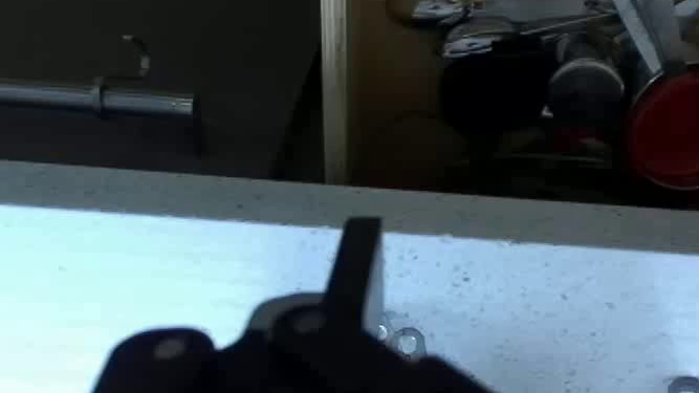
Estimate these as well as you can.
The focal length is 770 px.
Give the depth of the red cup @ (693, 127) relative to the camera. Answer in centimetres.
43.4
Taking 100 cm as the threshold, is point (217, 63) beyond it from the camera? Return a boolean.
False
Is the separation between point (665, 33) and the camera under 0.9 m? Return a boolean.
True
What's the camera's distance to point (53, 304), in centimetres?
42.1
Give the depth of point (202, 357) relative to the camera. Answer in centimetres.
11.0
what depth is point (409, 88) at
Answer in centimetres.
48.6
